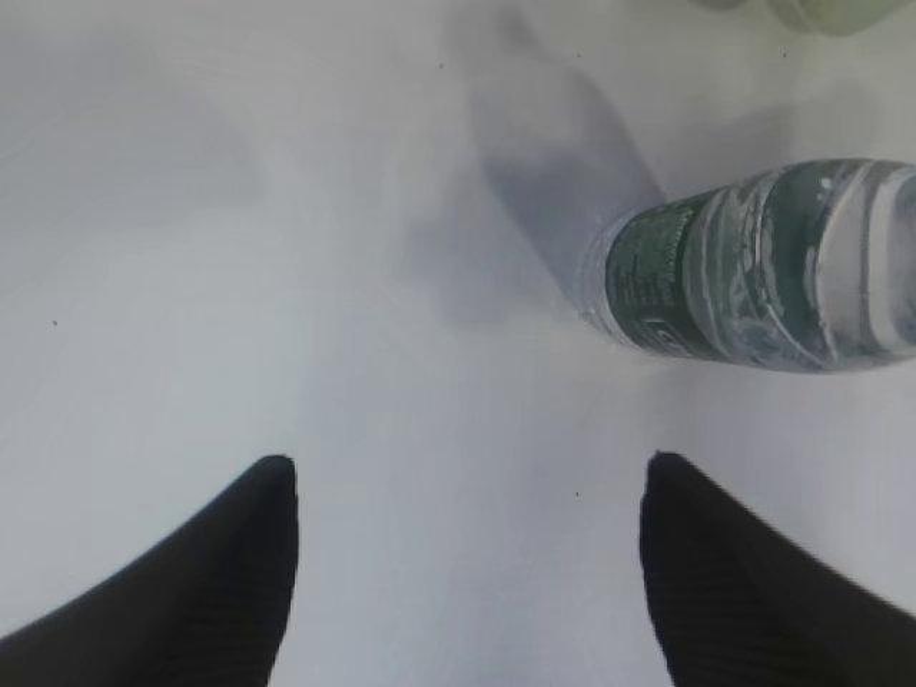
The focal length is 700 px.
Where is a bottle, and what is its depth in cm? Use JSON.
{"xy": [780, 271], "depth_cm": 17.4}
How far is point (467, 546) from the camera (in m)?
0.272
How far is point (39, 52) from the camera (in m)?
0.237
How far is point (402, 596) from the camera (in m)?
0.267
